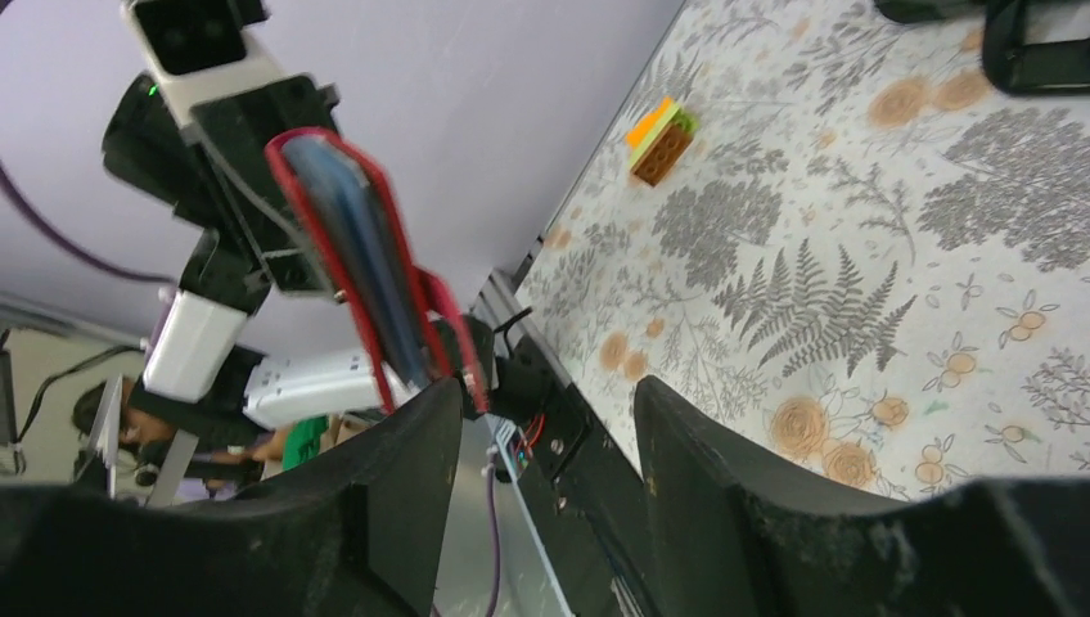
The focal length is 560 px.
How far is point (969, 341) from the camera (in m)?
0.295
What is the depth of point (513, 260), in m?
0.875
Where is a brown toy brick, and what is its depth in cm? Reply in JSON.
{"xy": [660, 157], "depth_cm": 57.8}
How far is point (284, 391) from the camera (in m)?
0.551
